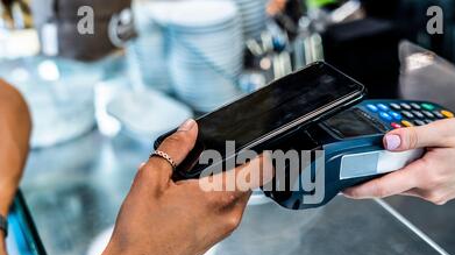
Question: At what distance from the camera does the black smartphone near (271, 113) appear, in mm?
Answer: It's 605 mm away.

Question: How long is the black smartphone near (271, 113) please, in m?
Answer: Roughly 0.135 m.

